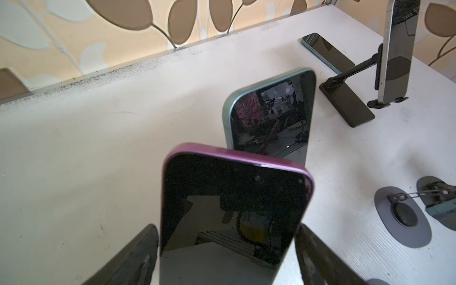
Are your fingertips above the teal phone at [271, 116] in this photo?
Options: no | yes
no
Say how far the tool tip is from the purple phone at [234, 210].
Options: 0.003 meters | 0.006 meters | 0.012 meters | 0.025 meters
0.025 meters
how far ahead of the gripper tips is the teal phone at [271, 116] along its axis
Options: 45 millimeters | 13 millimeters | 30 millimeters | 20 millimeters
30 millimeters
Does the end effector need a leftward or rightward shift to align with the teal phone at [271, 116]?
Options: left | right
right
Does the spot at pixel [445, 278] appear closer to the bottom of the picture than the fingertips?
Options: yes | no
yes
